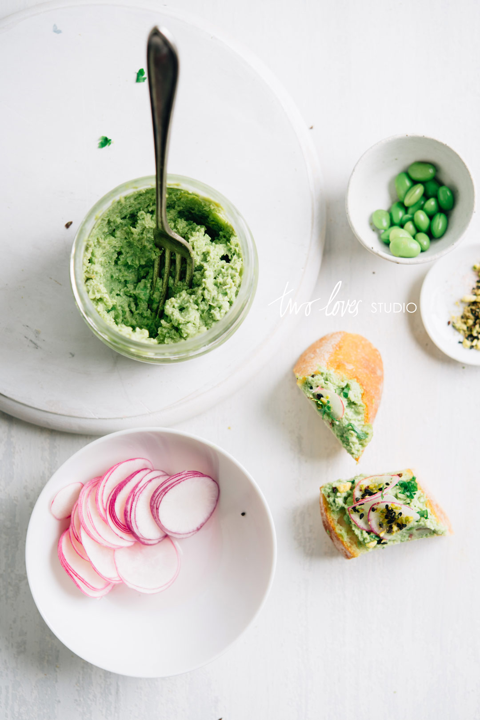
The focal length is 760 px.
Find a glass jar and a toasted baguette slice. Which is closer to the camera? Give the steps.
Glass jar: at (182, 345), depth ≈ 40.7 cm
Toasted baguette slice: at (370, 540), depth ≈ 46.9 cm
Compare the depths: 40.7 < 46.9
Answer: glass jar
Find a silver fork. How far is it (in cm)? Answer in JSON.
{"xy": [162, 129], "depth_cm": 34.2}
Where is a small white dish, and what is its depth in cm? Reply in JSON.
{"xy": [198, 585], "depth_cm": 47.1}
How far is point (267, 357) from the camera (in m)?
0.478
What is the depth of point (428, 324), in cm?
49.0
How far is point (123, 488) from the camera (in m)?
0.456
